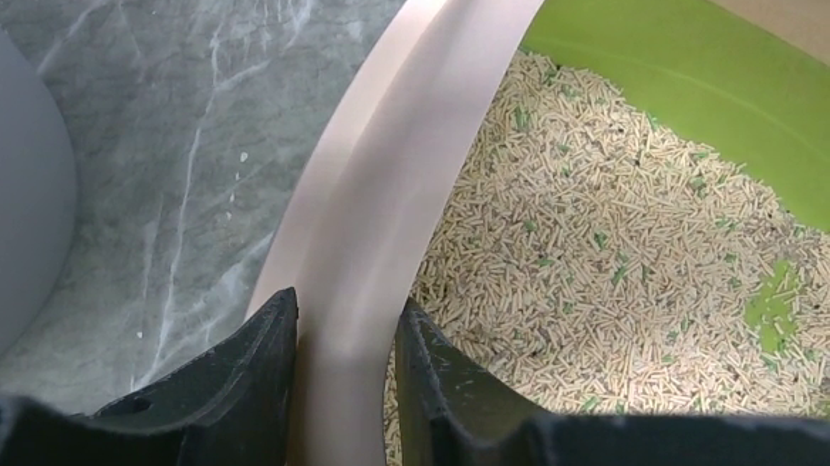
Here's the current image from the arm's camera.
<question>Along the gripper's forward direction, how far do the fingertips have left to the litter box near [695, 6]?
[a] 171.7 cm
[b] 35.8 cm
[c] 78.4 cm
[d] 16.3 cm</question>
<answer>d</answer>
<question>Q: lateral offset of the litter box near [695, 6] from the end effector's fingertips.
[a] 15.1 cm to the left
[b] 15.1 cm to the right</question>
<answer>b</answer>
